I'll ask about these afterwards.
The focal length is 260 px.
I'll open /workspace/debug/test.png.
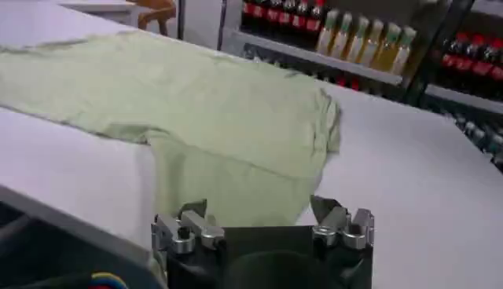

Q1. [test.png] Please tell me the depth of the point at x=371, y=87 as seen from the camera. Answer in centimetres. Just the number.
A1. 144.0

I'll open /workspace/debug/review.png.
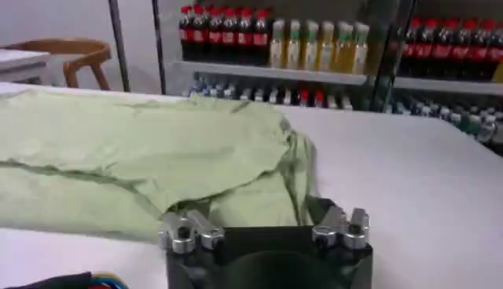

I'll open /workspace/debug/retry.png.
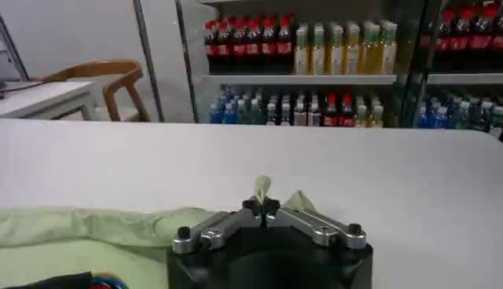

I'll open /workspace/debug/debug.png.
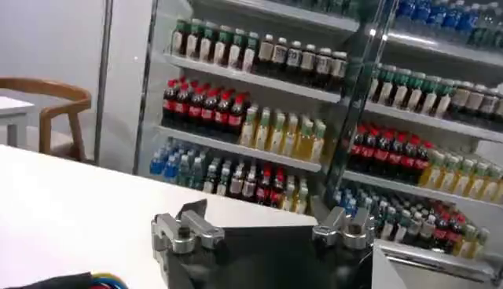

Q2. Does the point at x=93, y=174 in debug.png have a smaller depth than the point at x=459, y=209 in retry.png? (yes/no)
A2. No

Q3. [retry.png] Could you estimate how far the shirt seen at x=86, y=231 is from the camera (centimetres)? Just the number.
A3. 30.8

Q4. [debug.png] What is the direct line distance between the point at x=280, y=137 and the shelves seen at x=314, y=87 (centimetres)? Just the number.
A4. 30.1

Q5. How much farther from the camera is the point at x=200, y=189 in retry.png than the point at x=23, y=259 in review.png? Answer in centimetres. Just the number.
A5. 18.5

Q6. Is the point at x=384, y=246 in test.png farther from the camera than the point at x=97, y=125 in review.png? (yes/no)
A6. No

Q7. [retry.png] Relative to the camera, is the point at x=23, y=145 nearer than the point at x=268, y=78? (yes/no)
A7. Yes

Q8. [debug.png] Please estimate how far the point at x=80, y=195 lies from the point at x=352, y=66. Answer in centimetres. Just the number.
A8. 115.9

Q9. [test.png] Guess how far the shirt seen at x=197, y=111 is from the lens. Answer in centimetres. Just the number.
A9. 39.7

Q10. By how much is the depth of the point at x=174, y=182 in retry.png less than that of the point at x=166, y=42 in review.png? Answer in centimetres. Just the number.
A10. 76.9

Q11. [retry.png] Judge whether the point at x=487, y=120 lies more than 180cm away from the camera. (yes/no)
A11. No

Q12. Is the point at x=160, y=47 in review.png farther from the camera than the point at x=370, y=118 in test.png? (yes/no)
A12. Yes

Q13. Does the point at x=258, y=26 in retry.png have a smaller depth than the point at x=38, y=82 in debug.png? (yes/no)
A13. Yes

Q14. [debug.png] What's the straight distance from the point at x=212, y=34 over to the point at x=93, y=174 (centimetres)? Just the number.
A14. 93.4

